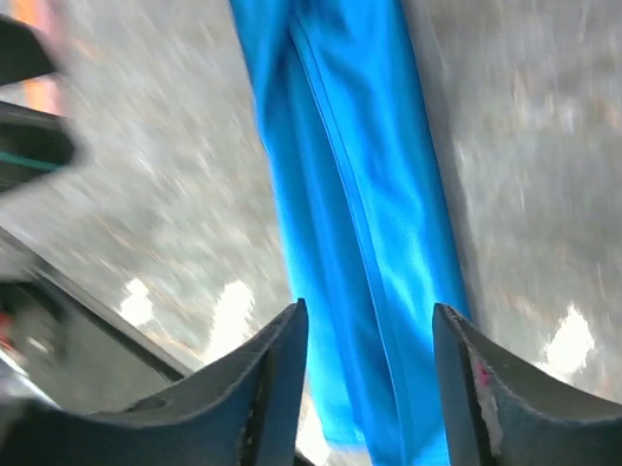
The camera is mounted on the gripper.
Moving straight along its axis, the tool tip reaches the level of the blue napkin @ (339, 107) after 4.0 in.
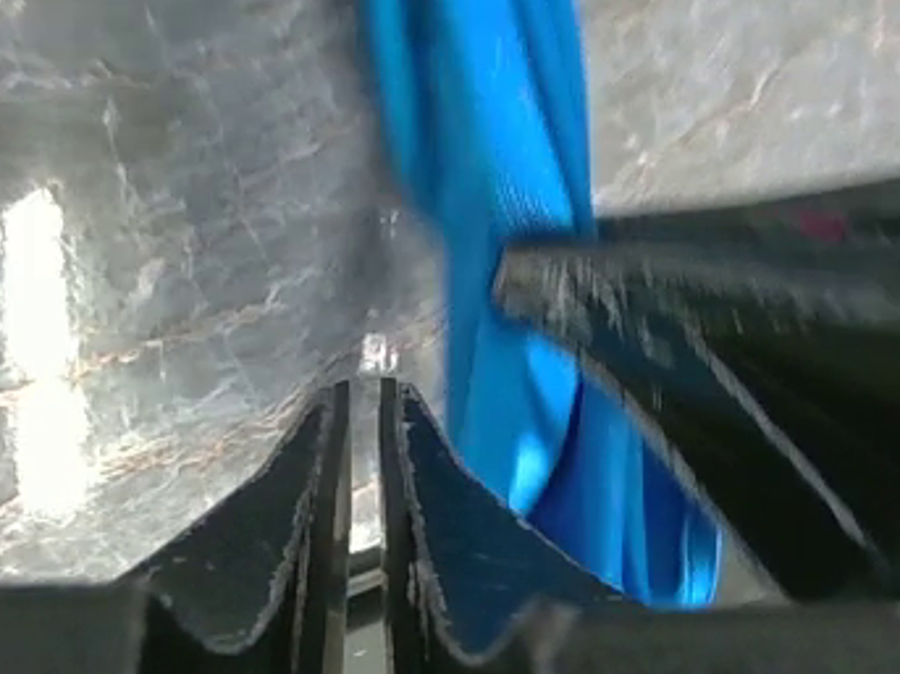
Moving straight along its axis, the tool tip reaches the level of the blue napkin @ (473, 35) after 3.3 in.
